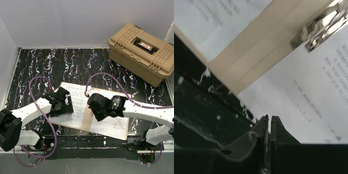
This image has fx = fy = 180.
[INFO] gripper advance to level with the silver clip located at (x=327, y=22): 12 cm
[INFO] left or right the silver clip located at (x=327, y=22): Right
